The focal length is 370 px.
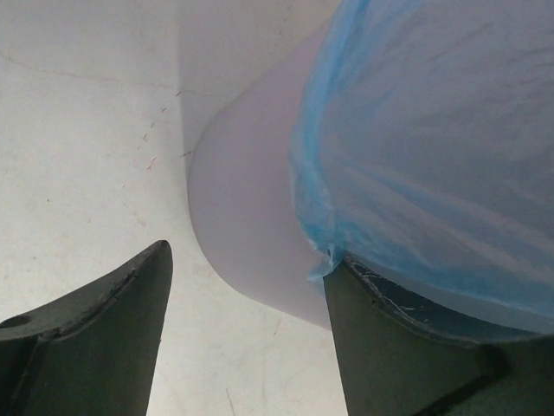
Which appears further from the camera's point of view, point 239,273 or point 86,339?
point 239,273

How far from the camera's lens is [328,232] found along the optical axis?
0.131 m

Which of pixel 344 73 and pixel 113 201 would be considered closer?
pixel 344 73

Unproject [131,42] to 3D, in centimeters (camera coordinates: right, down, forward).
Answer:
(-10.8, -12.2, 26.6)

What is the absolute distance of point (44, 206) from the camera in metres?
0.225

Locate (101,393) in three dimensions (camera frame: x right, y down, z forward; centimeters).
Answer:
(-3.9, 4.1, 7.8)

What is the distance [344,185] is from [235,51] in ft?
0.794

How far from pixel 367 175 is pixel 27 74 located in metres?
0.228

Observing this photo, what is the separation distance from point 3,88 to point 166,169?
0.372 feet

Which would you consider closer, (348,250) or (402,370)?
(402,370)

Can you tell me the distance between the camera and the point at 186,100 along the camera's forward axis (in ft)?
0.950

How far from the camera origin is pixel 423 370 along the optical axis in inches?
2.59

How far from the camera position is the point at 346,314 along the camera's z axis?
0.115m

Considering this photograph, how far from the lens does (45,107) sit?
229 millimetres

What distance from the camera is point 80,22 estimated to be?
246 mm

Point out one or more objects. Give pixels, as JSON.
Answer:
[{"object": "bin wall", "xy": [243, 199]}]

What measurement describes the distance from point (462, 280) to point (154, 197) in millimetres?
218

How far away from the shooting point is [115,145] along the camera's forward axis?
25.4cm
